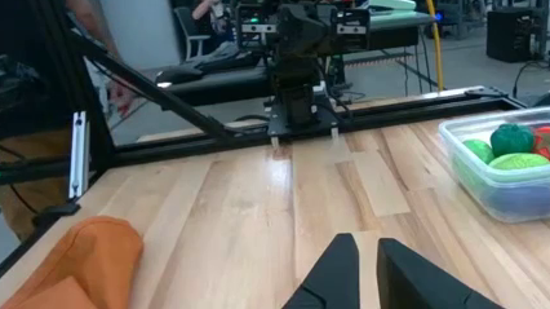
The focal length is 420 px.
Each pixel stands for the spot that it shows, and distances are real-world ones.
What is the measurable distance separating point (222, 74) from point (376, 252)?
3.561ft

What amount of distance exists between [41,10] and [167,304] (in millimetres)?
536

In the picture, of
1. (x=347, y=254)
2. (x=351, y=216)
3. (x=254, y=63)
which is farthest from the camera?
(x=254, y=63)

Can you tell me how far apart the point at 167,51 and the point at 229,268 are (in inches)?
205.19

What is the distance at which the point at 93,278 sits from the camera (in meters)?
0.413

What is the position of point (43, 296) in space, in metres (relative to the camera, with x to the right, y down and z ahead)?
(-0.220, 0.137, 0.417)

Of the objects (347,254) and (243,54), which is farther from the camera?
(243,54)

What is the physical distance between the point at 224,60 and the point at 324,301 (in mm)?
1163

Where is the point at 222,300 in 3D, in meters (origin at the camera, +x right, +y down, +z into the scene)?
(-0.047, 0.134, 0.383)

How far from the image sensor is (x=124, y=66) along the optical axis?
0.752 meters

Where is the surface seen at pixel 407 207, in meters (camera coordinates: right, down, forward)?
(0.155, 0.062, 0.475)

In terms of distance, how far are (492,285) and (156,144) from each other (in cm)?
66.1

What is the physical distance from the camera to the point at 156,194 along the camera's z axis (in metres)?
0.644

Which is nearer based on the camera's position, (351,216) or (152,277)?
(152,277)

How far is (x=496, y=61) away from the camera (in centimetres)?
440.4

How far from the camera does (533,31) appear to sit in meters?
4.051

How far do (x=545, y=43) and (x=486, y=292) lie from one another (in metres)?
4.617

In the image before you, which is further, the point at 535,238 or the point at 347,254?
the point at 535,238

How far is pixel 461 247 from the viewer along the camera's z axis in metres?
0.385

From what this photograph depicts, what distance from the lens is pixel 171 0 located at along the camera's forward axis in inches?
200.13

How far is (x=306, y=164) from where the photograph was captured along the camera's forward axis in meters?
0.652

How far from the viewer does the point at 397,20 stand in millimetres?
1005

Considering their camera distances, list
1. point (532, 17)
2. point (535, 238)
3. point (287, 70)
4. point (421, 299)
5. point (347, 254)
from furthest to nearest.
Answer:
point (532, 17) > point (287, 70) > point (535, 238) > point (347, 254) > point (421, 299)
